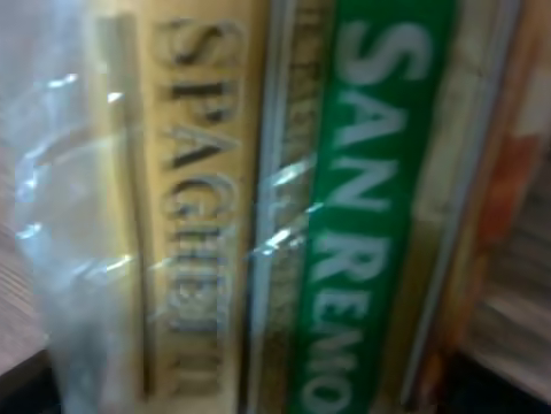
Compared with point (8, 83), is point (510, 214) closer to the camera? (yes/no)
yes
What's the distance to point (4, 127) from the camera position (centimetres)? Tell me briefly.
Estimated at 11.4 centimetres.
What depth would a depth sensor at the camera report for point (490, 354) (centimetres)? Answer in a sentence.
I'd say 9.7 centimetres.
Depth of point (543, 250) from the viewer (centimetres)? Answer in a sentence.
It's roughly 8.5 centimetres from the lens.
